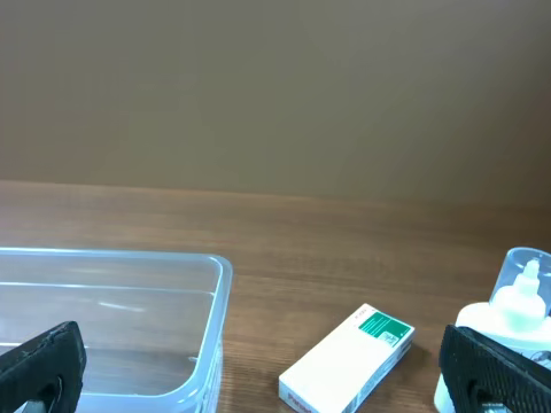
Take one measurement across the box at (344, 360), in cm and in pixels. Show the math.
Actual size: about 5.2 cm
Opposite edges: (325, 337), (370, 390)
Apparent size = sqrt((370 - 325)^2 + (390 - 337)^2) = 70 px
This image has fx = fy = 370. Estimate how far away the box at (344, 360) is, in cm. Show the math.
Depth = focal length * actual size / apparent size = 370 * 5.2 / 70 = 27.5 cm
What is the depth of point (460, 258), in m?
0.470
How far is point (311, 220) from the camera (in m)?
0.559
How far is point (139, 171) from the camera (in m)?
0.657
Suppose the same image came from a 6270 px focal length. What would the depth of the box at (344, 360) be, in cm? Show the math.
Depth = focal length * actual size / apparent size = 6270 * 5.2 / 70 = 465.8 cm
